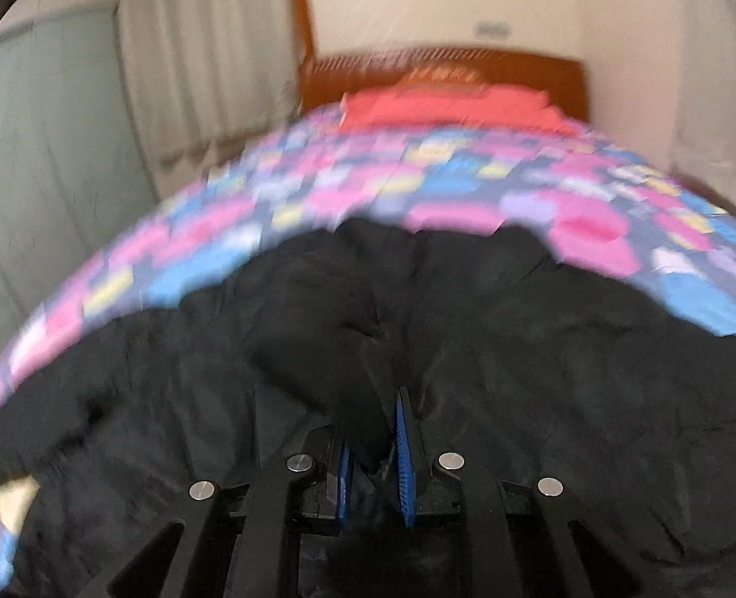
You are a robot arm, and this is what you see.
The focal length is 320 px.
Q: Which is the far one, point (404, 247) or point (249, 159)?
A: point (249, 159)
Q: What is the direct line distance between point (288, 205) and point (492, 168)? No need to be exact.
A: 38 cm
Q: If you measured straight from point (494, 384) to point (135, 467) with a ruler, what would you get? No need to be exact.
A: 22 cm
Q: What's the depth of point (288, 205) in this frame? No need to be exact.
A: 51 cm
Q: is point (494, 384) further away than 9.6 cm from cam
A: yes
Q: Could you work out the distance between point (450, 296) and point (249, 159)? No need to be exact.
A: 97 cm
